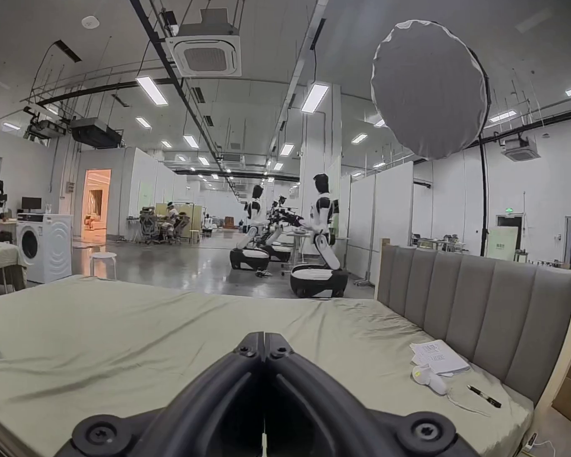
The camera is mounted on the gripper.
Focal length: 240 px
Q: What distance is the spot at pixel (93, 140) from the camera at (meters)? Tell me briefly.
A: Measured from the camera, the spot at pixel (93, 140) is 5.473 meters away.
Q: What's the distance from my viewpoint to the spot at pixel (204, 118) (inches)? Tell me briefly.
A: The spot at pixel (204, 118) is at a depth of 324.3 inches.
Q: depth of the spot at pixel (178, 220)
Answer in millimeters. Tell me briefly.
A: The distance from the camera to the spot at pixel (178, 220) is 7134 millimeters.
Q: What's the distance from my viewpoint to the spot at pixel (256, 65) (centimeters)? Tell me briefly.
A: The spot at pixel (256, 65) appears at a camera distance of 568.6 centimeters.
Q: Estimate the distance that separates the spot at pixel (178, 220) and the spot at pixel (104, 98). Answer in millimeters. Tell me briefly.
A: From the spot at pixel (178, 220) to the spot at pixel (104, 98) it is 5368 millimeters.
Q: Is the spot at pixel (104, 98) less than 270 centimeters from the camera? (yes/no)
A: No
